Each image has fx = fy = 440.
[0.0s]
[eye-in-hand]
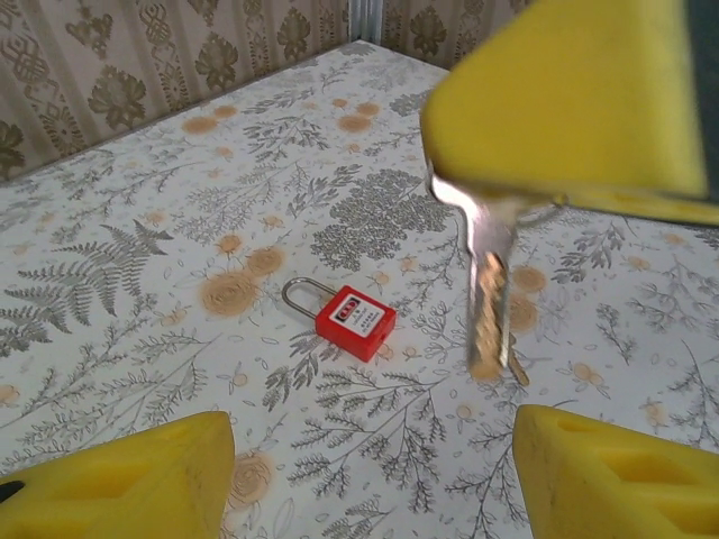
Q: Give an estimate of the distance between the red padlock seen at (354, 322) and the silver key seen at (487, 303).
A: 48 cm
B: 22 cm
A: B
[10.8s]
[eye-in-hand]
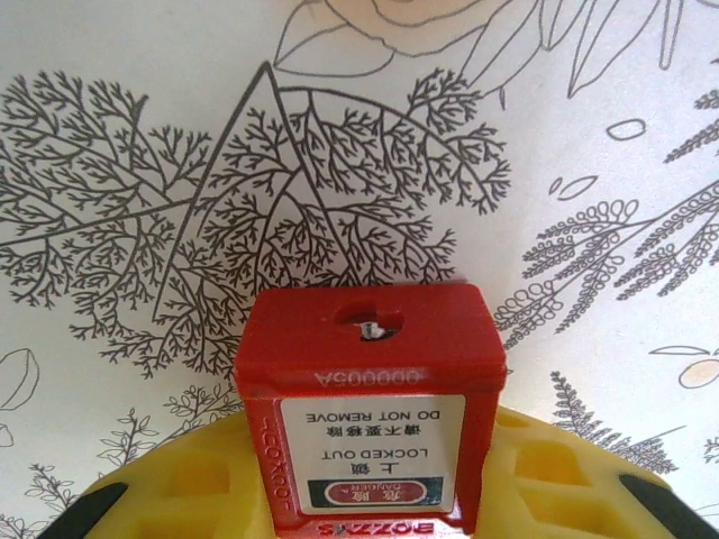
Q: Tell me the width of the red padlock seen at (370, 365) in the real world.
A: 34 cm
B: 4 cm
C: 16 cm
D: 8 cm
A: B
